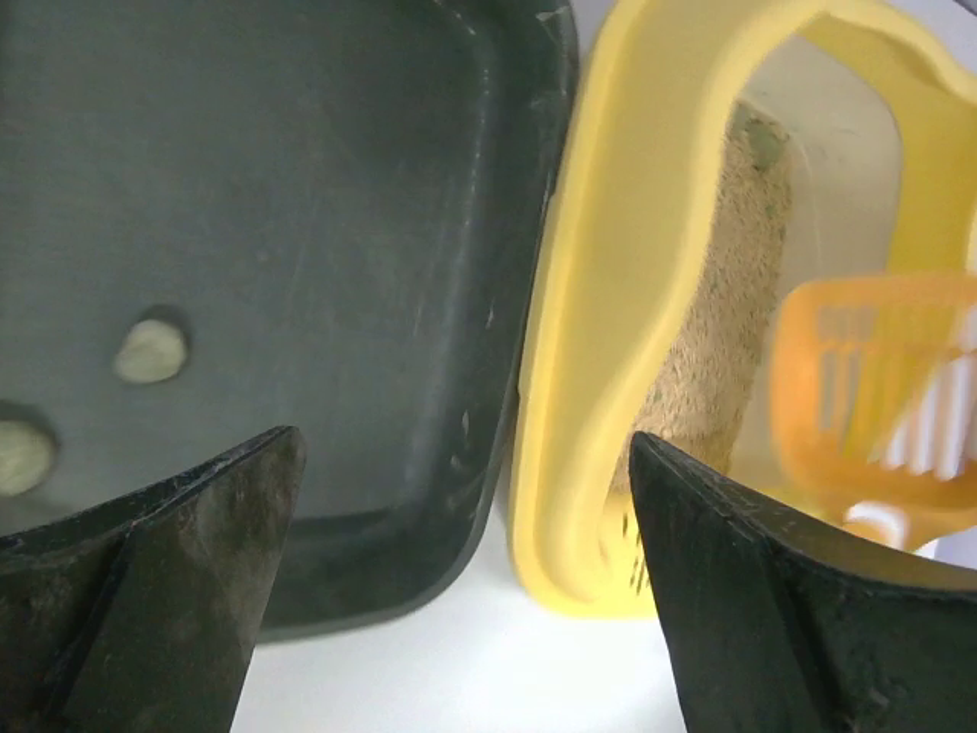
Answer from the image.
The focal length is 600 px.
Camera distance of the tray at (307,179)?
(1) 0.866 metres (2) 0.515 metres (3) 1.455 metres (4) 0.307 metres
Answer: (4) 0.307 metres
right of the claw: the tray at (307,179)?
(1) No (2) Yes
Answer: (1) No
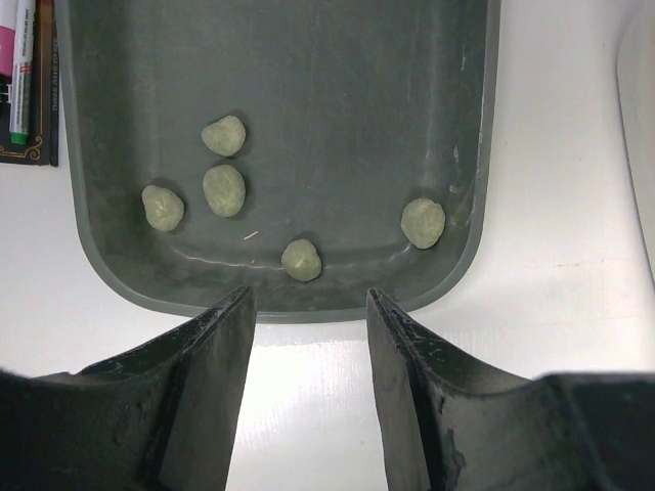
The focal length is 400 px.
Camera distance of the dark grey tray at (362,97)?
(1) 0.298 metres (2) 0.138 metres (3) 0.202 metres
Answer: (1) 0.298 metres
right of the claw: the dark grey tray at (362,97)?
(1) Yes (2) No
Answer: (1) Yes
